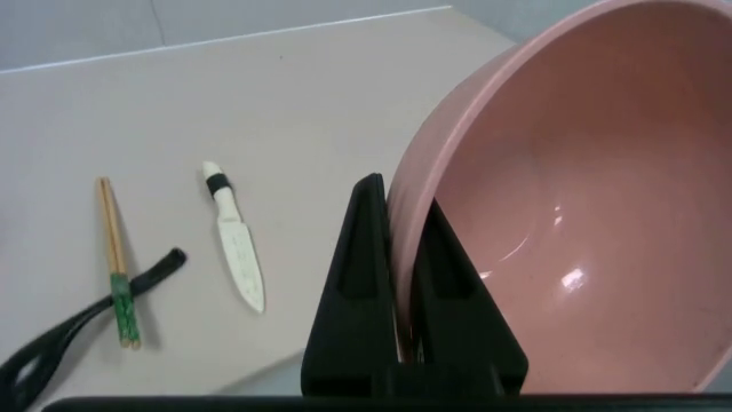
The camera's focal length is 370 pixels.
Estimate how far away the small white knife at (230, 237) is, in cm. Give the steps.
Actual span: about 2.9 cm
Edges: (220, 241), (249, 232)
Apparent span = sqrt((249 - 220)^2 + (241 - 232)^2) = 30 px
Distance = focal length * actual span / apparent span = 370 * 2.9 / 30 = 35.8 cm
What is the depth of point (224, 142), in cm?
49.5
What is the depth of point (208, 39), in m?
0.66
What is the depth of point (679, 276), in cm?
14.7
